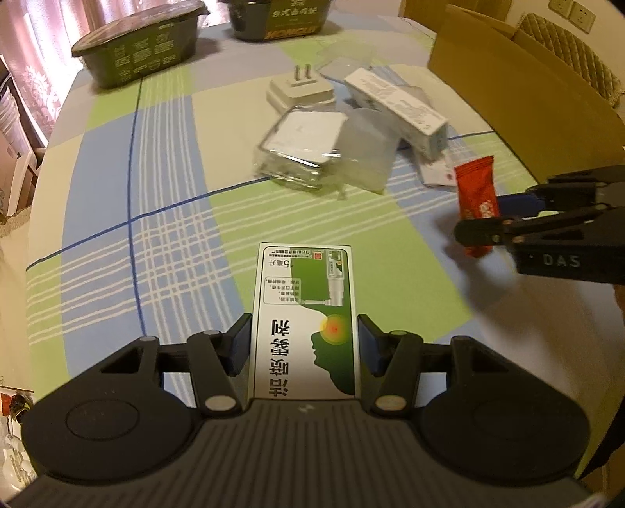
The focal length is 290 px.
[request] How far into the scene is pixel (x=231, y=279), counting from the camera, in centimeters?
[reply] 19.3 centimetres
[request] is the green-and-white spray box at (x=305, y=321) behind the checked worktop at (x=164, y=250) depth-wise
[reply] no
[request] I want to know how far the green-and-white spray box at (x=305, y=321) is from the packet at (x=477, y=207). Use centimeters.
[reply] 13.8 centimetres
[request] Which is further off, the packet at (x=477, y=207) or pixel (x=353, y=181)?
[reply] pixel (x=353, y=181)
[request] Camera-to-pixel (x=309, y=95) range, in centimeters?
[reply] 26.3 centimetres
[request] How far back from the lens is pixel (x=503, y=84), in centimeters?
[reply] 26.6 centimetres
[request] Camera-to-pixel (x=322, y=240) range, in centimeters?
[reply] 21.3 centimetres
